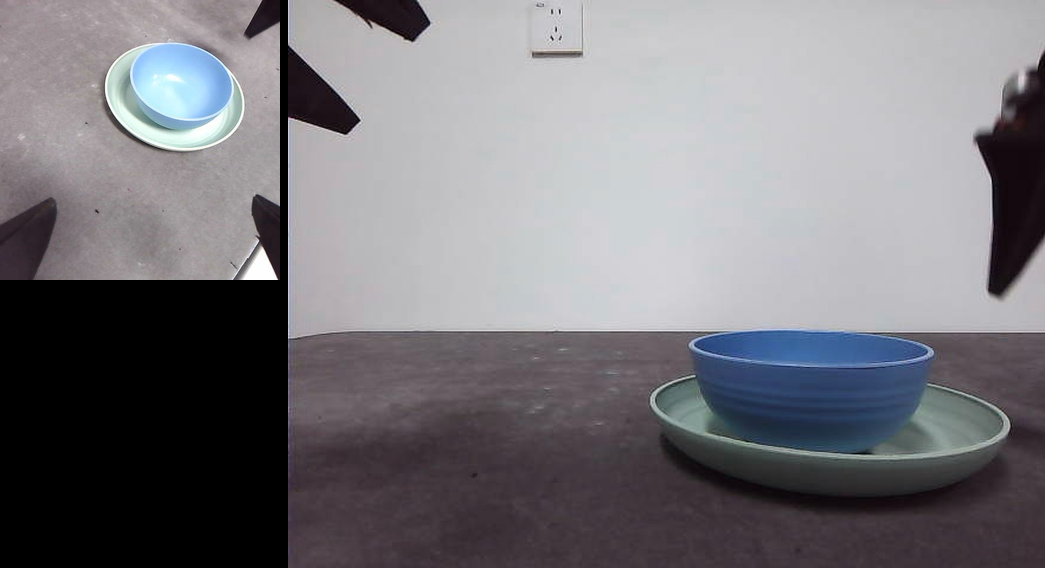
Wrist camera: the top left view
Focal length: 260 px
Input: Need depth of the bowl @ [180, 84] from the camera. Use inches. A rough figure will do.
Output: That's 16 inches.
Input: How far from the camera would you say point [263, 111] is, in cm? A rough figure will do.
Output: 40 centimetres from the camera.
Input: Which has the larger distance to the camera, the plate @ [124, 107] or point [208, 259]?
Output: The plate @ [124, 107] is more distant.
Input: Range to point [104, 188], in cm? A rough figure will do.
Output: Point [104, 188] sits about 31 centimetres away.
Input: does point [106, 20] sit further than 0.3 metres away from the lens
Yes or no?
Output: Yes
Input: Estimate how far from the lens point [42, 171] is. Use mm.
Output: 317 millimetres or so.
